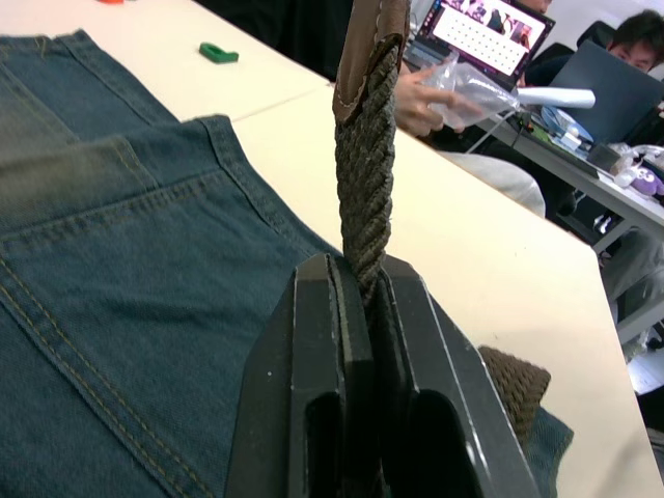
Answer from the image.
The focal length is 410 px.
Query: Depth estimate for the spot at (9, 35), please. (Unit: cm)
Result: 31.7 centimeters or so.
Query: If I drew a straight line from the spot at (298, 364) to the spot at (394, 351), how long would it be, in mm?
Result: I get 15 millimeters.
